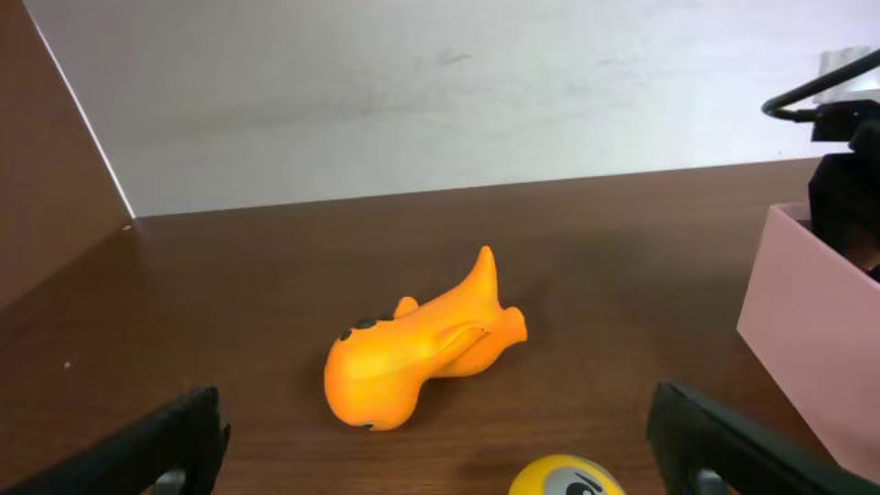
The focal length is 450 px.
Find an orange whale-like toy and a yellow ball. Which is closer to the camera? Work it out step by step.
Orange whale-like toy: pixel (444, 337), depth: about 28.2 cm
Yellow ball: pixel (557, 475), depth: about 19.5 cm
Compare the depths: 19.5 < 28.2
Answer: yellow ball
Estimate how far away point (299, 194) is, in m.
0.656
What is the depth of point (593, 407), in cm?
28.9
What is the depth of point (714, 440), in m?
0.073
